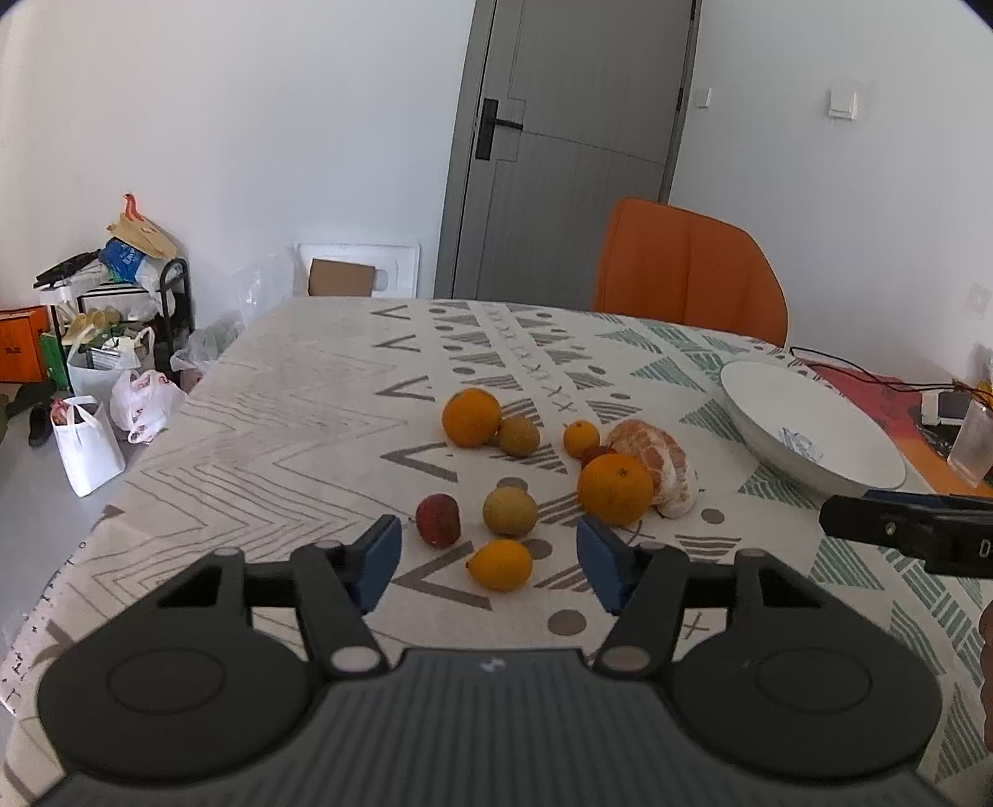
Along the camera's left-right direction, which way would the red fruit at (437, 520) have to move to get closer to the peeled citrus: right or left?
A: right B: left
A: right

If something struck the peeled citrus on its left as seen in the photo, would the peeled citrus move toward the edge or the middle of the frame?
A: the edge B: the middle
A: the edge

